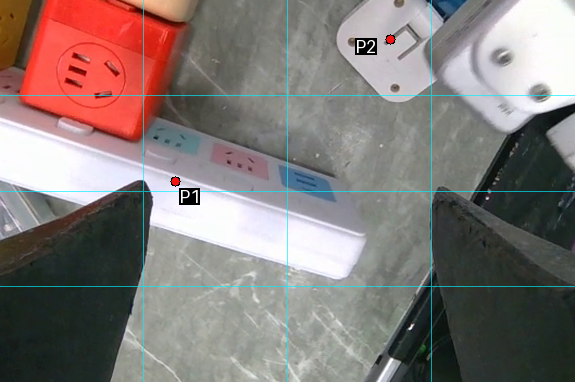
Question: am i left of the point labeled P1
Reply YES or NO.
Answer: NO

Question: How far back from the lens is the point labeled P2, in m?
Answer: 0.281

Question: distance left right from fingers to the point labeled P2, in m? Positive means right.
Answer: 0.053

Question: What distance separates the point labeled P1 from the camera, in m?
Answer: 0.223

